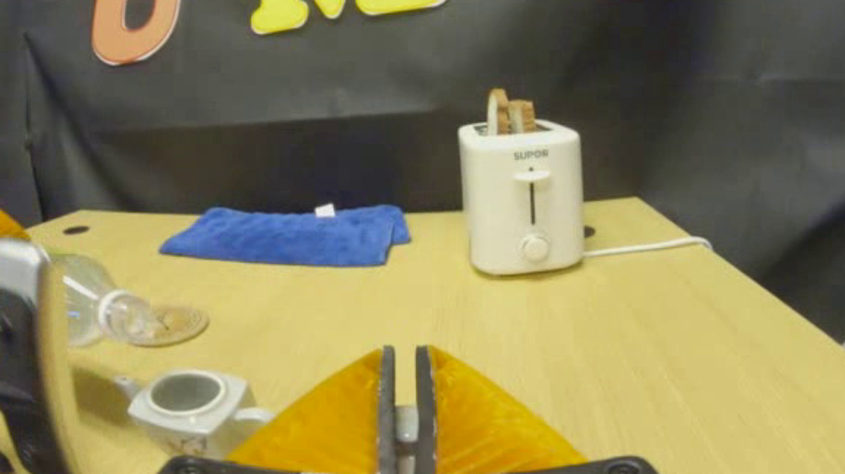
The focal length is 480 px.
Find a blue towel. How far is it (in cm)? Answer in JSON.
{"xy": [346, 239], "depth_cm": 65.9}
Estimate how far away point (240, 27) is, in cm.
83.3
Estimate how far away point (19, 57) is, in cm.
102.9
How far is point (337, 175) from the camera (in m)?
0.826
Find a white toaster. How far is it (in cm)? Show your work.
Pixel: (522, 178)
Endpoints: (463, 200), (582, 194)
Size in pixels = √((582 - 463)² + (200 - 194)²) = 119 px
True size ≈ 12.5 cm
Depth = focal length · true size / size in pixels = 480 · 12.5 / 119 = 50.4 cm
